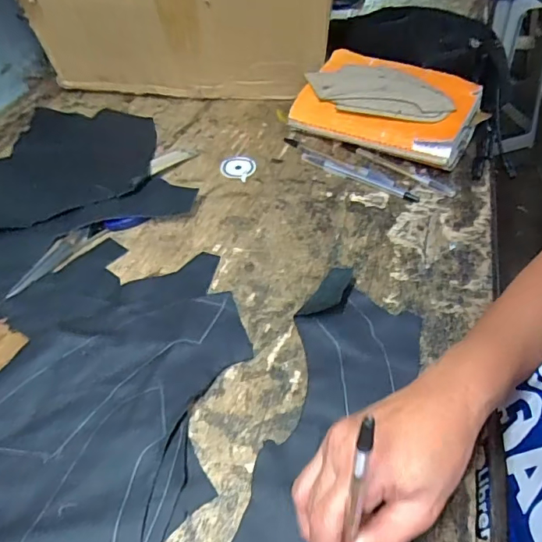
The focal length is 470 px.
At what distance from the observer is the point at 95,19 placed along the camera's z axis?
0.600 meters

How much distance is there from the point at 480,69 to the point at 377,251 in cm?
29.7

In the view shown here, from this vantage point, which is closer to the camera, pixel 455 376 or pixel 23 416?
pixel 455 376

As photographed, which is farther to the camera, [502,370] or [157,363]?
[157,363]

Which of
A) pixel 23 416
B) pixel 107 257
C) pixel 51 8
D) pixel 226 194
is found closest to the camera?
pixel 23 416

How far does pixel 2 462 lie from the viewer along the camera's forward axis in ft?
1.104

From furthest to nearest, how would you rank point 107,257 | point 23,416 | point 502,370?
point 107,257
point 23,416
point 502,370

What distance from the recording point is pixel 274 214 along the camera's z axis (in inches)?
19.44

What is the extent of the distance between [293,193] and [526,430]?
32.8 centimetres

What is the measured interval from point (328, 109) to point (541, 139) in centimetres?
152.9

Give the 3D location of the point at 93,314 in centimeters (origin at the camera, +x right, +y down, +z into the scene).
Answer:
(-14.3, 3.7, 41.3)

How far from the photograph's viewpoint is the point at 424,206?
48.2 centimetres

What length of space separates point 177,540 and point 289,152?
418 mm

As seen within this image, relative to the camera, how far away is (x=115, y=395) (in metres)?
0.361

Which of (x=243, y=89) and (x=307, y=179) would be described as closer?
(x=307, y=179)

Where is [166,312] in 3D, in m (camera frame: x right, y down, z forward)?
(-0.085, 0.036, 0.410)

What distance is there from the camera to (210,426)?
34.2 centimetres

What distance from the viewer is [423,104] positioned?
1.710ft

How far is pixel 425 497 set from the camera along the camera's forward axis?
226 millimetres

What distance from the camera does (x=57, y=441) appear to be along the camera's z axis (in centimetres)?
34.3

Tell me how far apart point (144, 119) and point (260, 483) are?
494 millimetres

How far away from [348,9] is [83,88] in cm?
46.2

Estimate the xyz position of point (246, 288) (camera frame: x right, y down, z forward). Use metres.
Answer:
(-0.019, 0.016, 0.428)
